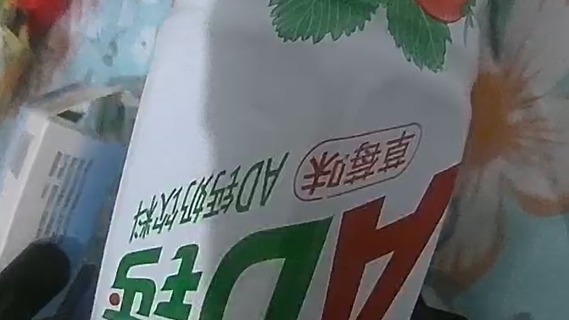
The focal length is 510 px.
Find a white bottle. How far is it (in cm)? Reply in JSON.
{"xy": [316, 129], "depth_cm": 7.8}
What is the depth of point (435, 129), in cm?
8.2
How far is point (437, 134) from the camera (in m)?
0.082
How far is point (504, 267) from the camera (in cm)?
12.8
